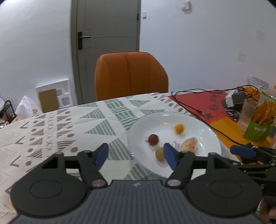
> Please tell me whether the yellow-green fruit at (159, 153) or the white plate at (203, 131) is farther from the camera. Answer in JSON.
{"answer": "white plate"}
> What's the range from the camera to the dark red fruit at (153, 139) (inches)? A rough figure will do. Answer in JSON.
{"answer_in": 11}
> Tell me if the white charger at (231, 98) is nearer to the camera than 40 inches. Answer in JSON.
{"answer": true}
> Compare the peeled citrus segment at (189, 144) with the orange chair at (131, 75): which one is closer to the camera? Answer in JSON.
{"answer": "peeled citrus segment"}
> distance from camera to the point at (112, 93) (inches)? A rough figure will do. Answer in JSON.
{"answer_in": 26}
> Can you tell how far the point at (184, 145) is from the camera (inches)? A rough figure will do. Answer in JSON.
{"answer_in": 10}
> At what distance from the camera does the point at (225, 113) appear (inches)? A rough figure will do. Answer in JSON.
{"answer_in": 17}
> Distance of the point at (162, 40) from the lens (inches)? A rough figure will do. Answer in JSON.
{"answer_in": 44}
